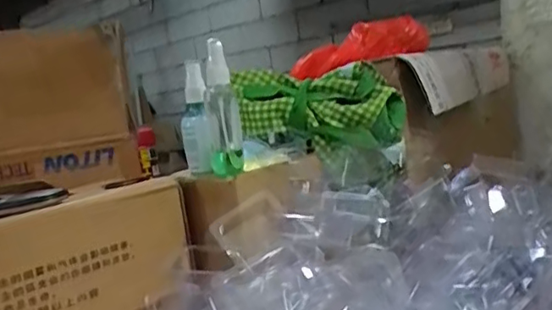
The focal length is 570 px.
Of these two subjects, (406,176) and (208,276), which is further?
(406,176)

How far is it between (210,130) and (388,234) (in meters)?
0.218

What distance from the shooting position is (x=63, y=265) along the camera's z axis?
1.713ft

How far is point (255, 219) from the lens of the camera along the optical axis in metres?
0.583

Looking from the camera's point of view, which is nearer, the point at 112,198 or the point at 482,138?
the point at 112,198

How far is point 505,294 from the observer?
49.4 cm

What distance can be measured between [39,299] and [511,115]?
754 millimetres

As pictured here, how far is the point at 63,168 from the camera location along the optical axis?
0.768 m

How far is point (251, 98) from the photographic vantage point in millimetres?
701

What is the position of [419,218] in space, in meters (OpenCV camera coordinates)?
(0.154, 0.068, 0.611)

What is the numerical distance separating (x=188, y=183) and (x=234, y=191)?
0.065 m

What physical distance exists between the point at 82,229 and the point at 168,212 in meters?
0.091

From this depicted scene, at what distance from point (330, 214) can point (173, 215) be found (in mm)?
165

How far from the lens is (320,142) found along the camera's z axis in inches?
26.17

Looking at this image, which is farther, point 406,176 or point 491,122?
point 491,122

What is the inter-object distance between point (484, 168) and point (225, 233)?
0.347m

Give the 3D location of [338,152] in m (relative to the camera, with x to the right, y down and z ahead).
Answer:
(0.073, -0.003, 0.666)

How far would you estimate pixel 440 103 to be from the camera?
742mm

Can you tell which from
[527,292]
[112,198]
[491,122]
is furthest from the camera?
[491,122]

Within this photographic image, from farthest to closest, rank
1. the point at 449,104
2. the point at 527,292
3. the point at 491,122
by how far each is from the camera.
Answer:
the point at 491,122 > the point at 449,104 > the point at 527,292

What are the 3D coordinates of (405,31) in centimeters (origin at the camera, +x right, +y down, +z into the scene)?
(18.2, -17.3, 80.1)

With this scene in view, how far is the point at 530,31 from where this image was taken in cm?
94.7

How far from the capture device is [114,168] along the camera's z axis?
2.526 ft
